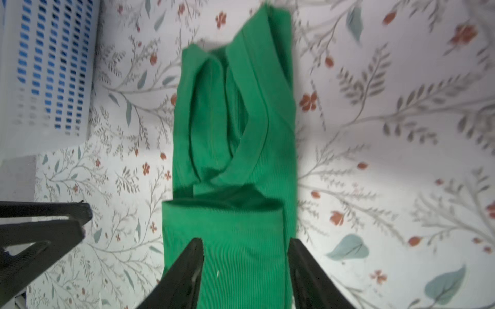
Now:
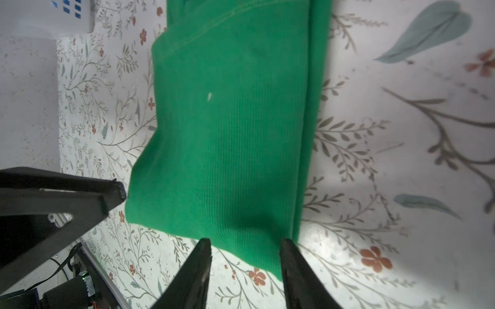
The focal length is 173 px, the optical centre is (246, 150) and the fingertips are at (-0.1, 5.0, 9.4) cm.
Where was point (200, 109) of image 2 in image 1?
[211, 281]
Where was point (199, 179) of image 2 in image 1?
out of view
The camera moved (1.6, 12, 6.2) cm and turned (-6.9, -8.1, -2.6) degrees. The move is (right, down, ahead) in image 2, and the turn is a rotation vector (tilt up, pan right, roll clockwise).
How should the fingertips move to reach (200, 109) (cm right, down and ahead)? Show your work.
Same point in image 1: (211, 281)
Lens distortion: small, but non-square pixels can throw off triangulation
Depth ≈ 11.9 cm
Right of the camera = (x - centre x) × depth / focal length = (200 - 246) × 11.9 / 173 = -3.2 cm
Down from the camera = (y - centre y) × depth / focal length = (109 - 150) × 11.9 / 173 = -2.8 cm
From the fingertips = (right, down, depth) - fingertips = (-3.2, -2.8, 11.9) - (-0.1, 5.0, 9.4) = (-3.1, -7.8, 2.5) cm
Between the fingers? no
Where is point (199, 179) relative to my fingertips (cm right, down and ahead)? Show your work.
Same point in image 1: out of view, so can't triangulate
Depth ≈ 11.3 cm
Right of the camera = (x - centre x) × depth / focal length = (199 - 246) × 11.3 / 173 = -3.1 cm
Down from the camera = (y - centre y) × depth / focal length = (179 - 150) × 11.3 / 173 = 1.9 cm
From the fingertips = (right, down, depth) - fingertips = (-3.1, 1.9, 11.3) - (-0.1, 5.0, 9.4) = (-3.0, -3.1, 1.9) cm
Between the fingers? no
